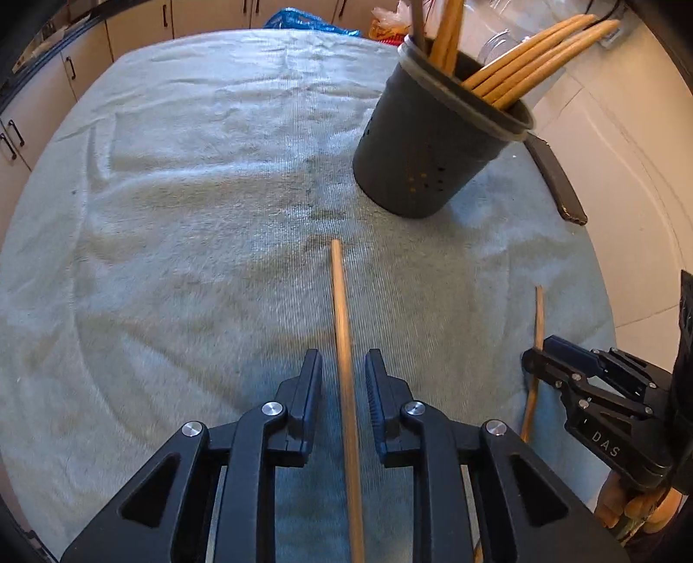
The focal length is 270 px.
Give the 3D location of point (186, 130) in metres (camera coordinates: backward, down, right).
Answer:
(-0.154, -0.123, -0.123)

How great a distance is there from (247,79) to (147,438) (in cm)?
29.7

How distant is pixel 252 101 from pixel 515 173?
286 millimetres

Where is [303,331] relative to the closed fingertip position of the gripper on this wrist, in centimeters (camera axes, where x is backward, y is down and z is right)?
(-0.2, -1.3, -2.0)

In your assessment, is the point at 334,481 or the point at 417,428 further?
the point at 334,481

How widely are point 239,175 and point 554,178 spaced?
39.0cm

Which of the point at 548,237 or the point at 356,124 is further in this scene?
the point at 548,237

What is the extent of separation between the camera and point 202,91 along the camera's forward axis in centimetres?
17.1

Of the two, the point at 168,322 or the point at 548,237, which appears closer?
the point at 168,322

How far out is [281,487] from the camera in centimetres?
10.4

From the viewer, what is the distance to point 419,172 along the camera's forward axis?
0.13 meters

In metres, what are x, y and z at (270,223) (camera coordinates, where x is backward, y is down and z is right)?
(-0.147, -0.037, -0.042)

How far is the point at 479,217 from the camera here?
0.19 metres

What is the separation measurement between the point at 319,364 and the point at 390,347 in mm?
47

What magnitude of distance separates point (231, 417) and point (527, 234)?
0.28 meters

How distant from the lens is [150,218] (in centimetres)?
12.8

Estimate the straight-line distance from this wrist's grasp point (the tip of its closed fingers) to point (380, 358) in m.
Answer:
0.02

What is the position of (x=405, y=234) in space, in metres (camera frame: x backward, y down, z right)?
(-0.168, -0.035, 0.039)

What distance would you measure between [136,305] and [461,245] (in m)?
0.21

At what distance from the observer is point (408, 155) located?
0.413ft

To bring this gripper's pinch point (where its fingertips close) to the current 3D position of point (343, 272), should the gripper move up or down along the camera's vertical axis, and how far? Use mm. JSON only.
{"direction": "up", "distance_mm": 44}

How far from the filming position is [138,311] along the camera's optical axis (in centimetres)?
11.2

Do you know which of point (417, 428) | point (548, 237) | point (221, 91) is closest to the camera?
point (417, 428)

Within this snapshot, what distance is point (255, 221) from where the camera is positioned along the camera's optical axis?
14.5 cm

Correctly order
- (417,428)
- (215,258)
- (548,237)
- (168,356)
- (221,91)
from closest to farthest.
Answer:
(417,428) → (168,356) → (215,258) → (221,91) → (548,237)

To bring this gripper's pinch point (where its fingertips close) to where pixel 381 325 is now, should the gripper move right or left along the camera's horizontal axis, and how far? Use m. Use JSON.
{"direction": "right", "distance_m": 0.020}

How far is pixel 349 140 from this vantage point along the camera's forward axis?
7.25 inches
